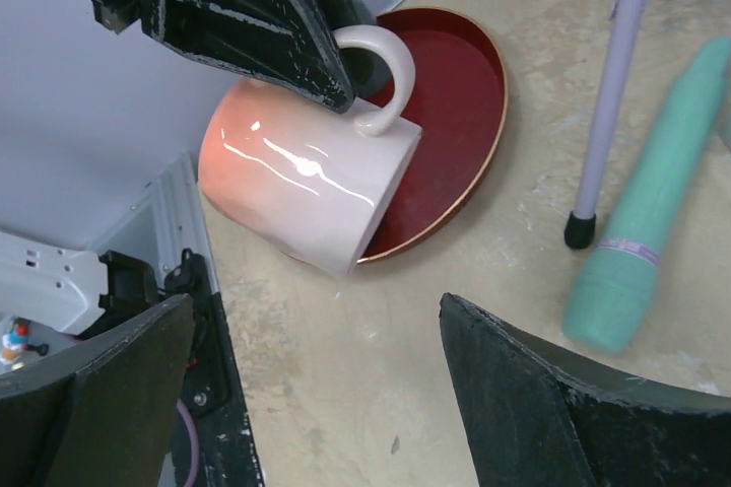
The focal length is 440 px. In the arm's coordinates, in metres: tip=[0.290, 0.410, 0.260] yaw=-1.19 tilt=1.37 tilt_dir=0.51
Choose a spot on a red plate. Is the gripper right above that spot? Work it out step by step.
Red plate: at (456, 107)
Where the gripper would land: (494, 418)
Error right in the picture ≈ 0.026 m (measured in the arm's xy plane; from this camera angle, the point appears left of the landing spot)
Error up in the picture ≈ 0.282 m
Picture right, in the arm's axes = (cos(yaw), sin(yaw)) = (cos(-1.19), sin(-1.19)) = (0.372, -0.928)
Picture up, in the arm's axes = (-sin(yaw), cos(yaw)) = (0.928, 0.372)
Move = error right × picture right + error up × picture up = 0.026 × (0.372, -0.928) + 0.282 × (0.928, 0.372) = (0.271, 0.081) m
New position = tip + move = (0.290, 0.410) + (0.271, 0.081) = (0.561, 0.491) m
Distance to move = √(0.271² + 0.081²) = 0.283 m
Lined up (within 0.02 m)? 0.283 ≥ 0.02, so no
